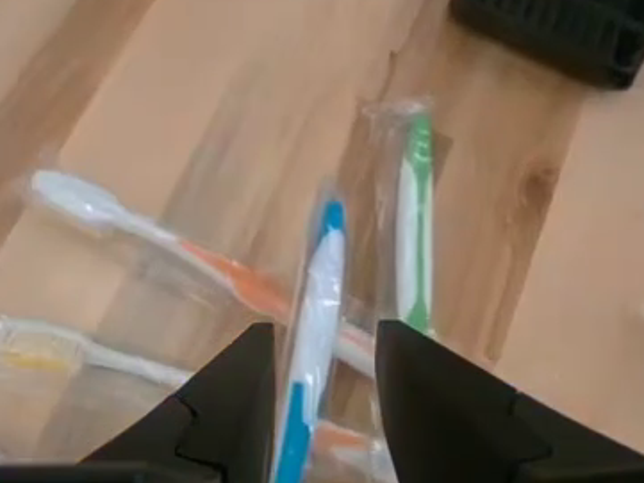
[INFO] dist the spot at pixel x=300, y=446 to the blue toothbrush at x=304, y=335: 4cm
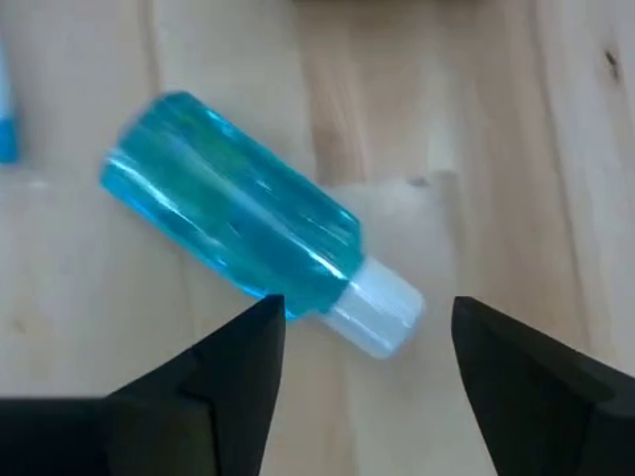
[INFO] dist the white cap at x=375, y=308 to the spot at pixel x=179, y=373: 6cm
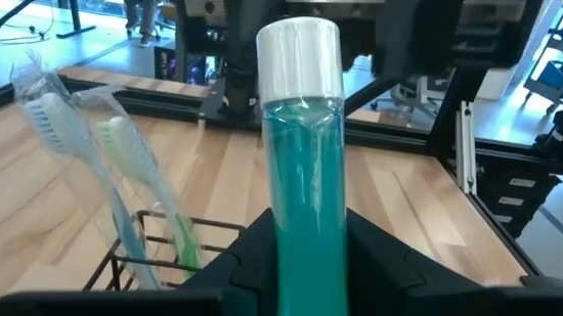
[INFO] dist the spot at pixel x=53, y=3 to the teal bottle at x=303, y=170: 476cm
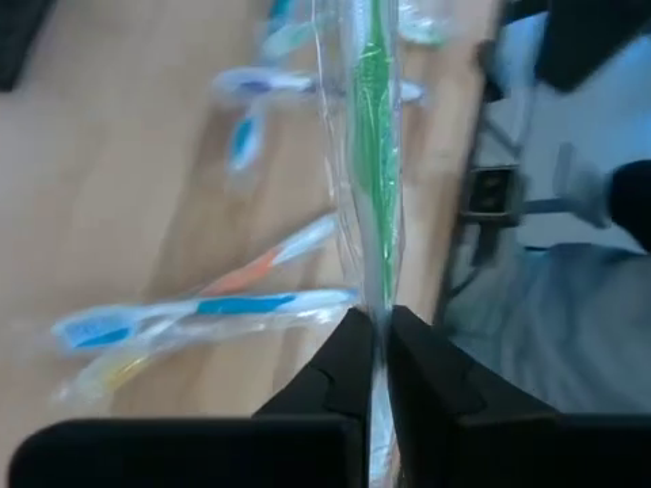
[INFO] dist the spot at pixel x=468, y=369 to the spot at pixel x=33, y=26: 21cm
